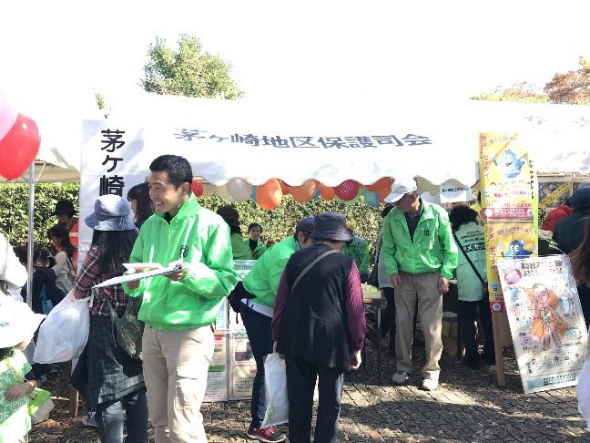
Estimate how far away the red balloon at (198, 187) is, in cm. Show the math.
Opposite edges: (192, 179), (202, 195)
Physical size ~ 24.1 cm
Apparent size = sqrt((202 - 192)**2 + (195 - 179)**2) = 19 px
Focal length ~ 630 px
Distance = focal length * physical size / apparent size = 630 * 24.1 / 19 = 799.1 cm
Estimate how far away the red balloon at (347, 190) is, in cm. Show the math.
Opposite edges: (333, 188), (360, 188)
Physical size ~ 34.4 cm
Apparent size = 360 - 333 = 27 px
Distance = focal length * physical size / apparent size = 630 * 34.4 / 27 = 802.7 cm
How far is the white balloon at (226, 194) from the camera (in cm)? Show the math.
Opposite edges: (219, 185), (229, 202)
Physical size ~ 26.4 cm
Apparent size = sqrt((229 - 219)**2 + (202 - 185)**2) = 20 px
Distance = focal length * physical size / apparent size = 630 * 26.4 / 20 = 831.6 cm
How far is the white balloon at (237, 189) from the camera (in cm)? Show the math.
Opposite edges: (226, 186), (252, 186)
Physical size ~ 31.9 cm
Apparent size = 252 - 226 = 26 px
Distance = focal length * physical size / apparent size = 630 * 31.9 / 26 = 773.0 cm
